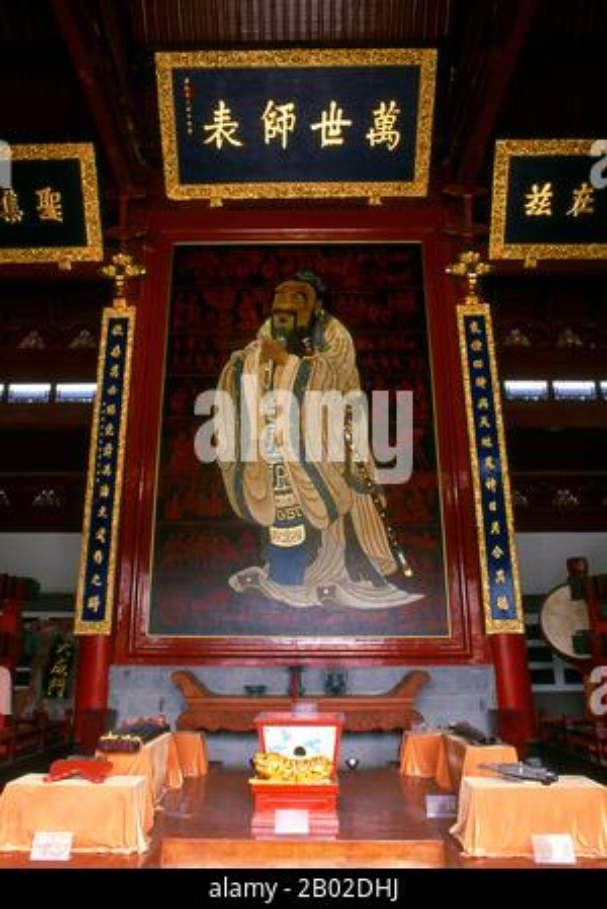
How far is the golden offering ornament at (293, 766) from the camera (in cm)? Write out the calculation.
Opposite edges: (252, 767), (334, 770)
Actual size ~ 32.2 cm
Size in the image = sqrt((334 - 252)**2 + (770 - 767)**2) = 82 px
Focal length ~ 770 px
Distance from the camera = focal length * actual size / size in the image = 770 * 32.2 / 82 = 302.4 cm
